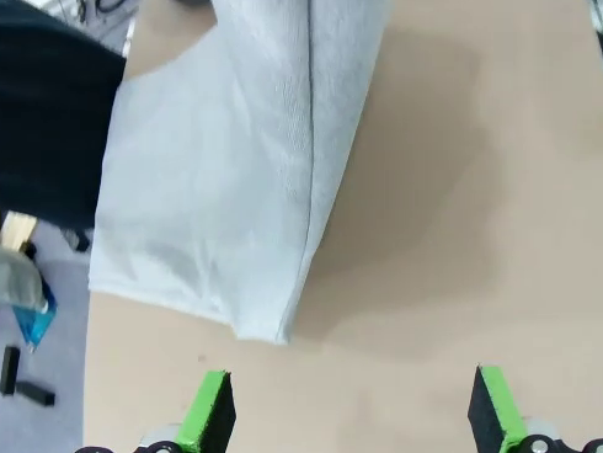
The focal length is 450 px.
Query: How far off is the spot at (27, 260) from the pants at (241, 169) in m? Round it. Digits only.
Result: 1.75
Query: Would you say the spot at (27, 260) or the pants at (241, 169) is farther from the camera?
Result: spot at (27, 260)
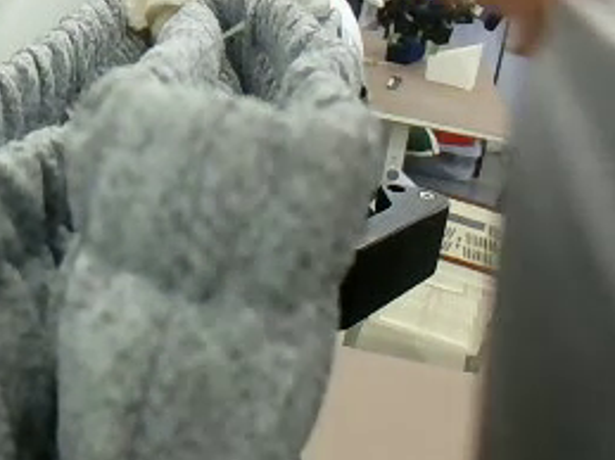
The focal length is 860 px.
Query: How far off is the spot at (457, 110) from the spot at (376, 397) in m? Round it. Digits only.
Result: 1.62
Query: Would you say the spot at (376, 397) or the spot at (457, 110) is farther from the camera?
Result: spot at (457, 110)
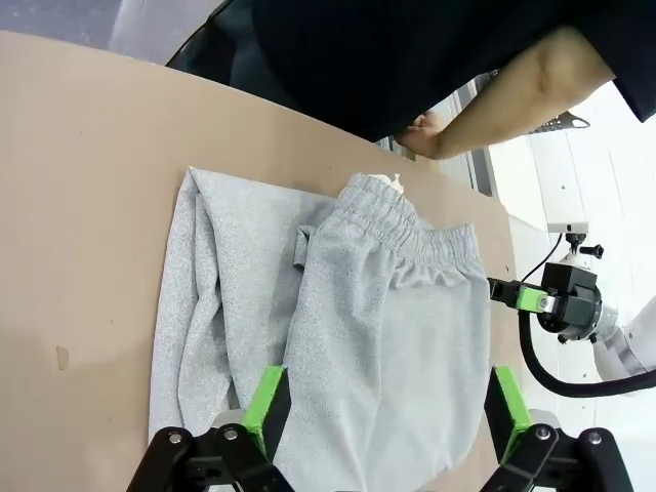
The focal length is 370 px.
Query: How far off is the spot at (646, 258) from the spot at (173, 318) in m? Round it. Digits only.
Result: 1.83
Query: Would you say the spot at (134, 408) or the pants at (349, 318) is farther from the camera?
Result: pants at (349, 318)
